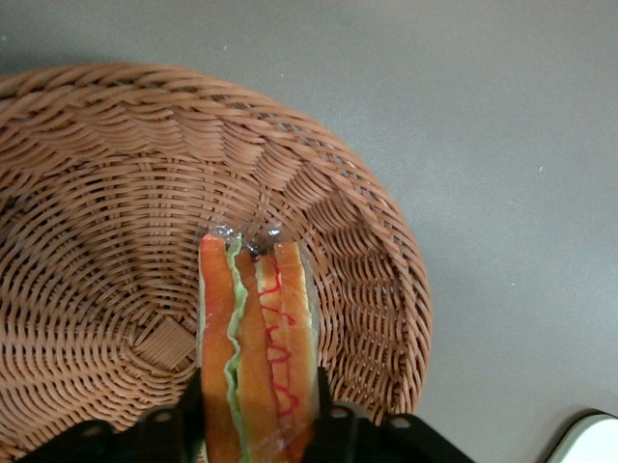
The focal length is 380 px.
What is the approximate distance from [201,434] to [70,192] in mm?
133

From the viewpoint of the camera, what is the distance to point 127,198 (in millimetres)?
191

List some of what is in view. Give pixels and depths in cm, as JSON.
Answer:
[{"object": "sandwich", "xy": [256, 327], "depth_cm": 14.1}, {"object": "basket weave", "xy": [96, 193], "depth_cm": 18.7}]

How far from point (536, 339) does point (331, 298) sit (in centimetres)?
19.3

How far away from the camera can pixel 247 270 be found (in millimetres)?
161

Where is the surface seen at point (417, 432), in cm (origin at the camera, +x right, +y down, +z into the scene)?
(2.9, 5.4, 10.3)

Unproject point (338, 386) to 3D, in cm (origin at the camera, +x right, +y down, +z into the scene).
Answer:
(1.8, 10.1, 25.0)

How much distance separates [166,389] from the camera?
8.89 inches

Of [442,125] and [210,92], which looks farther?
[442,125]

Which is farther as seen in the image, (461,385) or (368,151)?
(461,385)

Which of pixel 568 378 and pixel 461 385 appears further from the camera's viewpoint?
pixel 568 378

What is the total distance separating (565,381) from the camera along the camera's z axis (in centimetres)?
32.9

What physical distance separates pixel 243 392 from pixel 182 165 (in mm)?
122

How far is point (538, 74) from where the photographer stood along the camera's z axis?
0.245 metres

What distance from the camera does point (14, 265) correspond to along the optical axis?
18.9cm

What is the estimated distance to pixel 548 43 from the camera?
241 mm

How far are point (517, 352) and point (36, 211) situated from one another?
34.6 centimetres

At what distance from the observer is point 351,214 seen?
0.621ft
